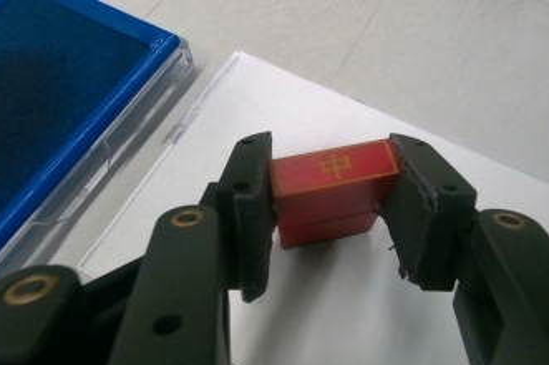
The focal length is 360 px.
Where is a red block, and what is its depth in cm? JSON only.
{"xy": [330, 189], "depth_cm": 8.2}
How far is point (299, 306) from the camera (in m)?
0.118
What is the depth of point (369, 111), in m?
0.147
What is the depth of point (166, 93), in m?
0.145
